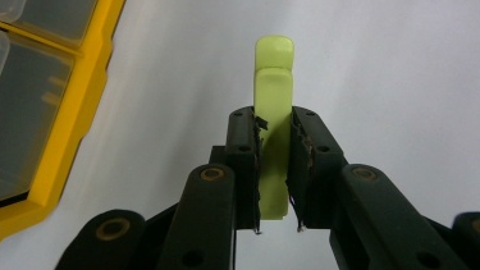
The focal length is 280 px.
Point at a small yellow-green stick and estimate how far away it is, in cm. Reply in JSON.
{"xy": [274, 50], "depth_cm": 8.0}
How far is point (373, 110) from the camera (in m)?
0.22
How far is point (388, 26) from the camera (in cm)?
22.3
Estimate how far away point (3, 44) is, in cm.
14.3
